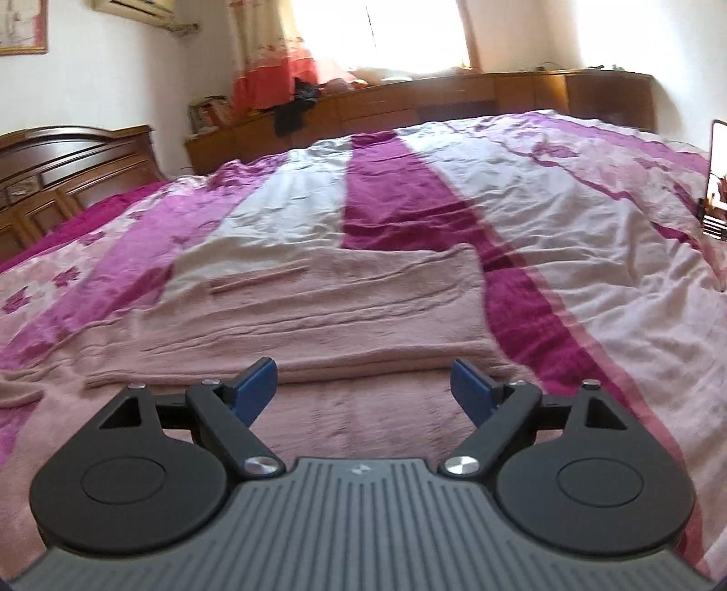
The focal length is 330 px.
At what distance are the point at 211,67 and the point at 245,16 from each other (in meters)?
0.533

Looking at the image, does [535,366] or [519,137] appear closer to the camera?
[535,366]

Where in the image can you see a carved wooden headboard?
(59, 164)

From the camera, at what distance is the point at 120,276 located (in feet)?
1.746

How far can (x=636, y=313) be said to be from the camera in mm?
193

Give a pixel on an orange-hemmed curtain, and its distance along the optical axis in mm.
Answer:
(273, 68), 2041 mm

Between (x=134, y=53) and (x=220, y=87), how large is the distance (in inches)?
33.91

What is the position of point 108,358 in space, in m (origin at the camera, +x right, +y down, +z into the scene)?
(-0.307, 0.090, 0.321)

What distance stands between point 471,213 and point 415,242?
0.301 ft

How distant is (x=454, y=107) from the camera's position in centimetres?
208.7

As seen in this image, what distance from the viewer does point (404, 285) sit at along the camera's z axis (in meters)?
0.326

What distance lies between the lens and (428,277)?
326mm

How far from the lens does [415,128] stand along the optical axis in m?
1.254

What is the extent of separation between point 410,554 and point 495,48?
122.40 inches

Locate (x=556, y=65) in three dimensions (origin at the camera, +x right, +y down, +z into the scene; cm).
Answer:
(164.8, -185.2, 206.7)

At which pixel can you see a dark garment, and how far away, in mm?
[293, 114], 2098 mm

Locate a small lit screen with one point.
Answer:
(718, 182)

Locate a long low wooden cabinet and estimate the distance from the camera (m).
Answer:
(455,98), 2.059 m

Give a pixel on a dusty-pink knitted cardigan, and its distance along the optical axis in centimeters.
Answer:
(318, 314), 31.0 centimeters

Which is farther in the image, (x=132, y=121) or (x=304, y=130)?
(x=304, y=130)

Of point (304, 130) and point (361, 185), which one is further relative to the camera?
point (304, 130)

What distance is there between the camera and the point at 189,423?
0.081 meters

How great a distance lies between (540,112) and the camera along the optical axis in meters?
1.186
